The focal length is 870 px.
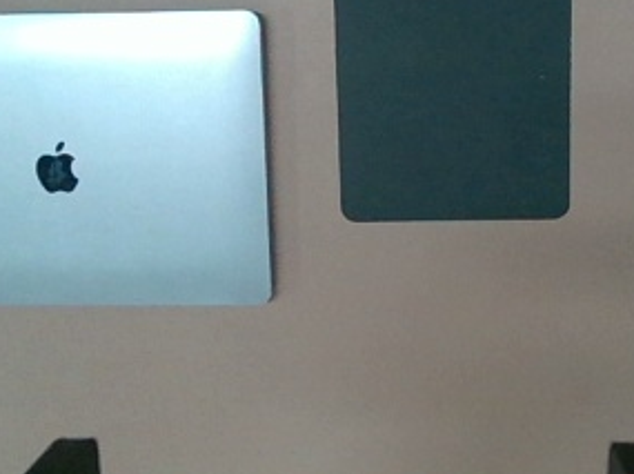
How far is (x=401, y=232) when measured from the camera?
62.8 centimetres

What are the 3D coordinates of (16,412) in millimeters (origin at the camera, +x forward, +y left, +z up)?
(702, 229, -133)

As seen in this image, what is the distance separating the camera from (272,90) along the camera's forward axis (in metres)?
0.612

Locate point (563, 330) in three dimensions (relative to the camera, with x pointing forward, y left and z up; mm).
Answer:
(632, -183, -69)

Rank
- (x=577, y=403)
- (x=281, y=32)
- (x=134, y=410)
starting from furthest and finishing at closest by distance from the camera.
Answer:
(x=134, y=410) > (x=577, y=403) > (x=281, y=32)

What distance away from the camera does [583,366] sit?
63.7 cm

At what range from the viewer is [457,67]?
591 mm

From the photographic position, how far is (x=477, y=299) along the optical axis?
0.634 m

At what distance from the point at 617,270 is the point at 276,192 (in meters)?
0.254

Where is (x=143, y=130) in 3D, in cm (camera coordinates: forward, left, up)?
(62.2, 12.2, 7.7)

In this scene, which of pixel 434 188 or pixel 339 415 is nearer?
pixel 434 188

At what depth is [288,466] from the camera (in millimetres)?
687

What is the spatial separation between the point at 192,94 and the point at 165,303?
156mm

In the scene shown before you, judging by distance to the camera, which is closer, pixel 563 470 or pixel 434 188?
pixel 434 188

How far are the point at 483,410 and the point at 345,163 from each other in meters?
0.215

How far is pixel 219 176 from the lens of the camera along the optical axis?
0.624 metres

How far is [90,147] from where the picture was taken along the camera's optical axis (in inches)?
24.83

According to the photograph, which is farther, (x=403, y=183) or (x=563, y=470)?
(x=563, y=470)

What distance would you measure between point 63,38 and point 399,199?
0.857 feet

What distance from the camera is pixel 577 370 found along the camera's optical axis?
2.096 feet

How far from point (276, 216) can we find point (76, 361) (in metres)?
0.193

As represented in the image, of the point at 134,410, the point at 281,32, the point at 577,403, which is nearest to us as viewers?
the point at 281,32

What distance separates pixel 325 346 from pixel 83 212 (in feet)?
0.663
